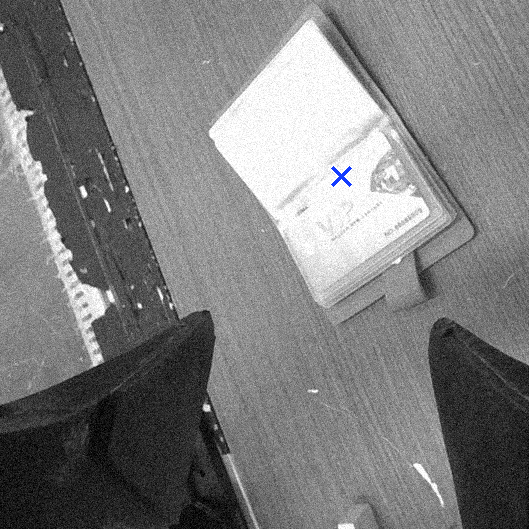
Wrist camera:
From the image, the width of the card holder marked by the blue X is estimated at 0.097 m.
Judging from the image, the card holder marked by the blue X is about 0.160 m long.
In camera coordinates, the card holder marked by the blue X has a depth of 0.268 m.
